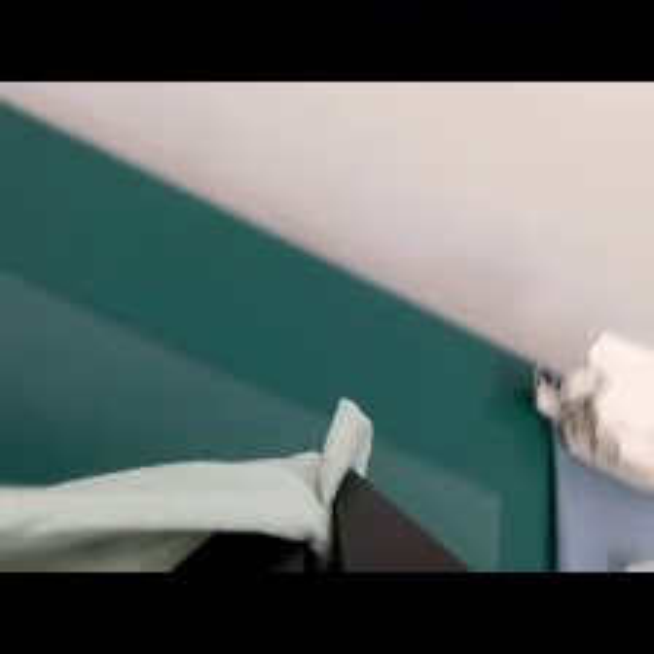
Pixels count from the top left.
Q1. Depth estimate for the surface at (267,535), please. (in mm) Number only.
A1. 116

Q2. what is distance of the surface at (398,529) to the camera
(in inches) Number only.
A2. 4.7

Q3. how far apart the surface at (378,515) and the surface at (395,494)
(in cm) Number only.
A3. 42.5

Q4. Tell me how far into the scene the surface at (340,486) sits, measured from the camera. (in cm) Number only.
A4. 14.3

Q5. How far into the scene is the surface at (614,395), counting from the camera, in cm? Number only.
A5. 60.9

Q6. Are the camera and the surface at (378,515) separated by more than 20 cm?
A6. no

